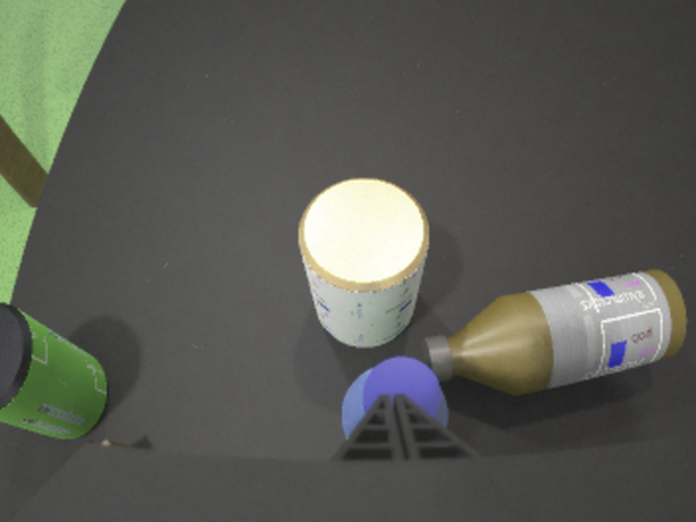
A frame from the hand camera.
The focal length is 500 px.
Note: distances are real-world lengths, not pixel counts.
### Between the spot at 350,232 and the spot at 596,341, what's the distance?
about 6.7 inches

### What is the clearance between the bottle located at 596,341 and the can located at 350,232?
about 0.7 inches

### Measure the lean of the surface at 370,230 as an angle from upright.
about 90 degrees

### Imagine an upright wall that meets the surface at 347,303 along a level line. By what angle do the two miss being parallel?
about 0 degrees

